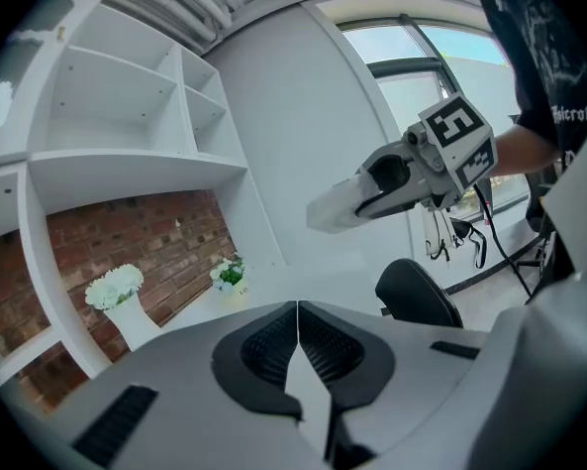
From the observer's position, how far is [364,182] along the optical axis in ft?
0.588

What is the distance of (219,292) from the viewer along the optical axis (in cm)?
55.3

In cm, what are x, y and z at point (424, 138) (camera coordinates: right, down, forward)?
(15.2, -11.2, 12.0)

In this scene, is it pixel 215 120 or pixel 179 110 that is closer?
pixel 179 110

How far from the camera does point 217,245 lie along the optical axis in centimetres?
77.6

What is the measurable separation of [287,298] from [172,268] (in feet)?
1.574

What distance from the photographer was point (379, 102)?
636mm

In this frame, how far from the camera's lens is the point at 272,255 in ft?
2.436

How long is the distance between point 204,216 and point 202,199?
0.321ft

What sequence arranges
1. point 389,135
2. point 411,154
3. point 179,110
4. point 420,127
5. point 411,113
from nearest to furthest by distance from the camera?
point 420,127
point 411,154
point 179,110
point 389,135
point 411,113

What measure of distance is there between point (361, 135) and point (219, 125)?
30.24 inches

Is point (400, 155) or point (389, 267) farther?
point (389, 267)

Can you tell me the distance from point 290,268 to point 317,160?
61.2 cm

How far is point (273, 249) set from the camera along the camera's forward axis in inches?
28.76

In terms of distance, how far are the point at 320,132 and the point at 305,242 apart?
24.95 inches

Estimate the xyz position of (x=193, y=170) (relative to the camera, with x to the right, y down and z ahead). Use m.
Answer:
(-0.338, -0.216, 0.425)

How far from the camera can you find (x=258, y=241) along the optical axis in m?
0.739

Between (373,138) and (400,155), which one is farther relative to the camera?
(373,138)

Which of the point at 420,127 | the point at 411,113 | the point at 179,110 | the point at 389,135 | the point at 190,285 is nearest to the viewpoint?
the point at 420,127

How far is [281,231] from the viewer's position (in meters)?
0.738

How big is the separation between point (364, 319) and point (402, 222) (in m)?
0.970

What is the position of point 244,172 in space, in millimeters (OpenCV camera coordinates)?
(-227, -292, 646)

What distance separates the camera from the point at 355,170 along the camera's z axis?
770 millimetres
